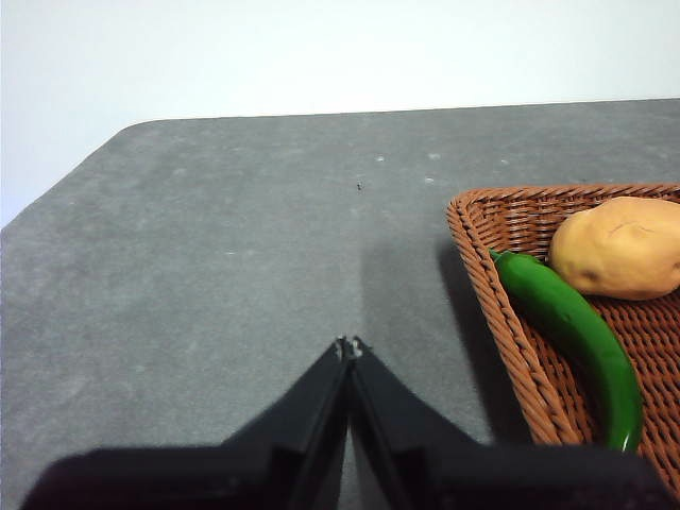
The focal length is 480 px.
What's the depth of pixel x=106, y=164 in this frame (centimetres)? Roughly 59.4 cm.
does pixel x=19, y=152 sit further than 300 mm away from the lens yes
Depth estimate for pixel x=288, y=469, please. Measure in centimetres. Somewhere near 6.3 cm.
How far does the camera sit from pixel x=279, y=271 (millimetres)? Roughly 384 mm from the viewpoint.
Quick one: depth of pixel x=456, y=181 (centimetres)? The depth is 52.1 cm.
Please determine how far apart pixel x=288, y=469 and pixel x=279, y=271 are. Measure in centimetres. approx 32.5 cm
